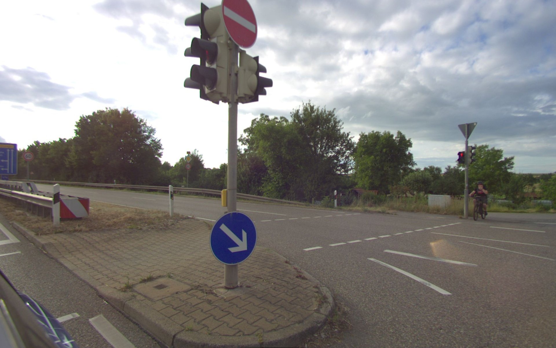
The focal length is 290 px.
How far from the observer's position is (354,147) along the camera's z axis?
20506 mm

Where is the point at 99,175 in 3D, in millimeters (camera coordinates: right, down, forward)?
(-28168, 388, 46768)

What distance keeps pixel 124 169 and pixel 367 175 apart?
39.8m

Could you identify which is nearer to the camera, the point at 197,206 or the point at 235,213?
the point at 235,213

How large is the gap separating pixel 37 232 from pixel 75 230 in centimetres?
81

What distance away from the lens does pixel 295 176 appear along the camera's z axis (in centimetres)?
2234

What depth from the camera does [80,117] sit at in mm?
46218

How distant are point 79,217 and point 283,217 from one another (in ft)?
23.6

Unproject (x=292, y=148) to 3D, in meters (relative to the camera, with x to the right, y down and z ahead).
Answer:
(1.30, -1.66, 20.28)

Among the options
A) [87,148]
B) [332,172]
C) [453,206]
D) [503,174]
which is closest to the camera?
[453,206]

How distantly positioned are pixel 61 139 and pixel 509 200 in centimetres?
7567

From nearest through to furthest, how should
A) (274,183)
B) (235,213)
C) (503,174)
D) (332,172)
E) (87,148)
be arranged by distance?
(235,213)
(332,172)
(274,183)
(87,148)
(503,174)

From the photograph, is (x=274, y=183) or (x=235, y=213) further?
(x=274, y=183)

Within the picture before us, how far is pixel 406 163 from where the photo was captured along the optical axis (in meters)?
51.3

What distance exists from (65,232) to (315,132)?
14753 millimetres

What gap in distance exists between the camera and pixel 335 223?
1076cm

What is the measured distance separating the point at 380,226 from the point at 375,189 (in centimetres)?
4719

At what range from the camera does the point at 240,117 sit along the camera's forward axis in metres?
3.35

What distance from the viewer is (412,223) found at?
11.5 m

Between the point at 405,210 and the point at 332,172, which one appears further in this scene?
the point at 332,172

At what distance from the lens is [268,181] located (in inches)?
934

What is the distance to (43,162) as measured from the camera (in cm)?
6964

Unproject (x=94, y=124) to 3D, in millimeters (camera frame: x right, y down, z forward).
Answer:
(-27876, -7323, 44946)
